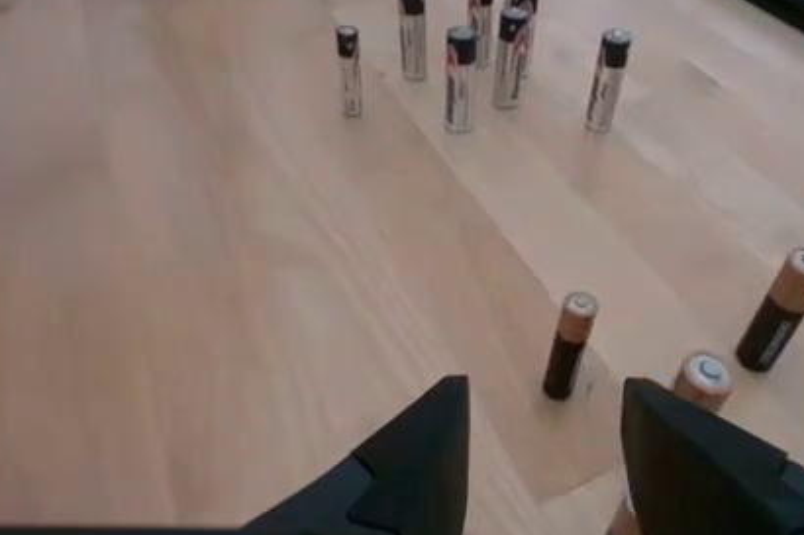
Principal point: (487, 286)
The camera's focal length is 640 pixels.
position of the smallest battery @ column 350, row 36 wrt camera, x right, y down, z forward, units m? -0.064, -0.114, 0.287
